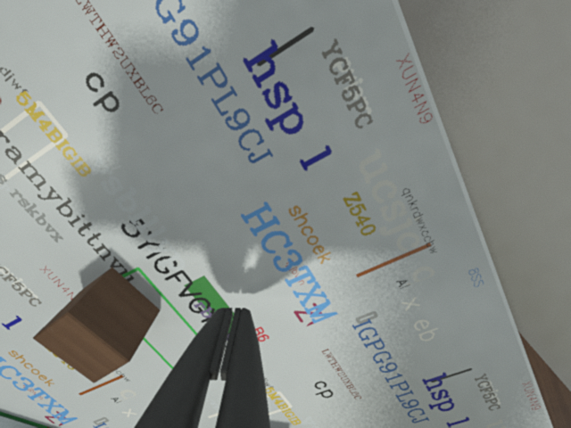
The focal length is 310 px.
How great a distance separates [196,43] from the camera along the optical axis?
3.49 inches

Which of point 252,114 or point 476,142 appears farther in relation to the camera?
point 476,142

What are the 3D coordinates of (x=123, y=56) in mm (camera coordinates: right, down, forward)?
(-48, -46, 91)

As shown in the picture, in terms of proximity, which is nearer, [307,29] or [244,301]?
[307,29]

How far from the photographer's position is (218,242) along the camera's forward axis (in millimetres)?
115

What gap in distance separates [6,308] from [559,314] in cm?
65.2

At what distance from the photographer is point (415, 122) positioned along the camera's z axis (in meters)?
0.095

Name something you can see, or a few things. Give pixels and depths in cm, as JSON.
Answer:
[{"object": "block", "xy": [100, 326], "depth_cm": 10.3}]

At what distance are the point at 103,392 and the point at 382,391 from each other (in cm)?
13.6

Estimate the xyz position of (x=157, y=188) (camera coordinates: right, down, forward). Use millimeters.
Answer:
(-45, -9, 107)

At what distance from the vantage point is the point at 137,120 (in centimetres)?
9.8

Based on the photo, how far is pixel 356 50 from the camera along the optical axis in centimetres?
8.8

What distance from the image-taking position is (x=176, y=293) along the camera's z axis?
125 mm

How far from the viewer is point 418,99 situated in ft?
0.303

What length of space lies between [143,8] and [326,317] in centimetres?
12.3

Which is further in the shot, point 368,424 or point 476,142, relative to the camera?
point 476,142

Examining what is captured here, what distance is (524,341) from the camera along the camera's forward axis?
1132mm

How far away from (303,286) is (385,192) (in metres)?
0.048
